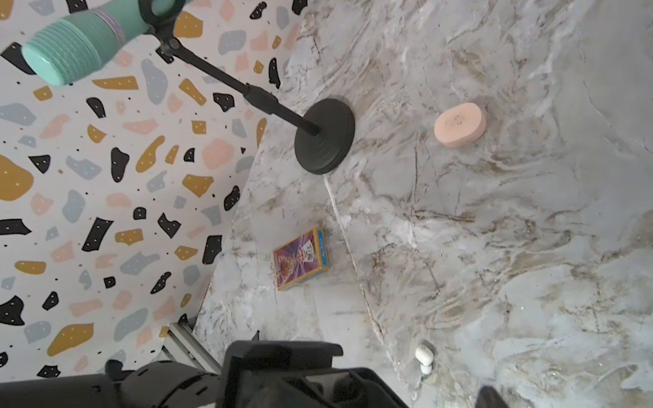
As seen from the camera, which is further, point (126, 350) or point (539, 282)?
point (126, 350)

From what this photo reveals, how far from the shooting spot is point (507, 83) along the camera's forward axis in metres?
0.414

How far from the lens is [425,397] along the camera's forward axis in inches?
15.86

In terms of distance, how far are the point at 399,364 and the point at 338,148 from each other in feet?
0.944

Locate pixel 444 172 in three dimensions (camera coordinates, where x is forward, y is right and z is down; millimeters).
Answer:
(446, 148, -37)

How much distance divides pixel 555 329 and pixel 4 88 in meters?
0.705

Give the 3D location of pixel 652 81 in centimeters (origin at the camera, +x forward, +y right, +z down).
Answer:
(31.6, 31.3, -11.0)

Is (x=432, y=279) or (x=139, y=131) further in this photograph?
(x=139, y=131)

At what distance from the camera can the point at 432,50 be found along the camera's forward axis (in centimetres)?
49.7

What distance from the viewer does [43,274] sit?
619mm

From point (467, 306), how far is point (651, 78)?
279 mm

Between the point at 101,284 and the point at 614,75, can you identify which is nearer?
the point at 614,75

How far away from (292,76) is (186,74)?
0.177 m

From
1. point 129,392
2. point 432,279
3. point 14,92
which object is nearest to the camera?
point 129,392

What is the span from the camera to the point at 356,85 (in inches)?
22.78

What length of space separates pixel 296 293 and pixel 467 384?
10.73 inches

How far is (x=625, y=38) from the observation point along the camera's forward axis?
1.112ft

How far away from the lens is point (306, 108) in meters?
0.647

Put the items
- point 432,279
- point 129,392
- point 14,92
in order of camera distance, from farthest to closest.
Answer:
point 14,92 → point 432,279 → point 129,392

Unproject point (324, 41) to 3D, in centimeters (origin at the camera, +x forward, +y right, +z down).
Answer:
(65.8, 0.1, -26.8)

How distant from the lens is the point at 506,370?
0.353 meters

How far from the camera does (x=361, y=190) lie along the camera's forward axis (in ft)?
1.729

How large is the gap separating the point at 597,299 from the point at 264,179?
523 millimetres
